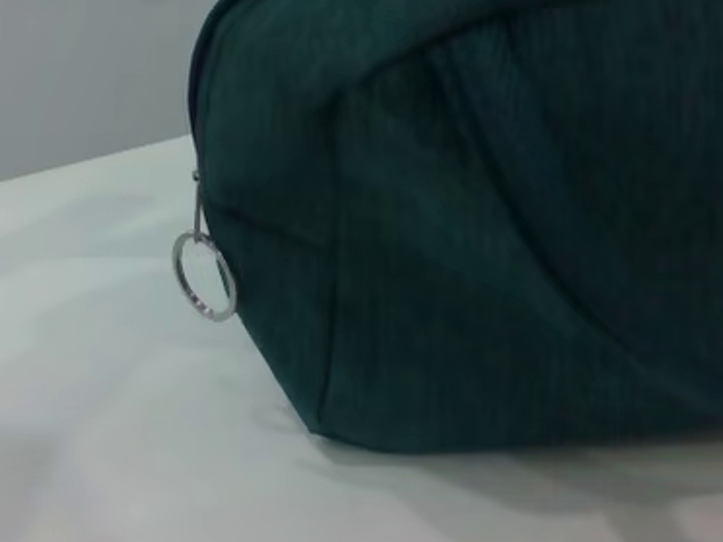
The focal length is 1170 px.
1. distance camera the bag seen at x=585, y=152
A: 166 mm B: 314 mm
B
2. Could you estimate how far pixel x=661, y=226 is from the camera?
A: 232 mm B: 326 mm C: 458 mm
B
3. How much is the distance from the bag seen at x=585, y=152 to pixel x=601, y=18?
A: 5 mm B: 37 mm C: 19 mm D: 10 mm
B
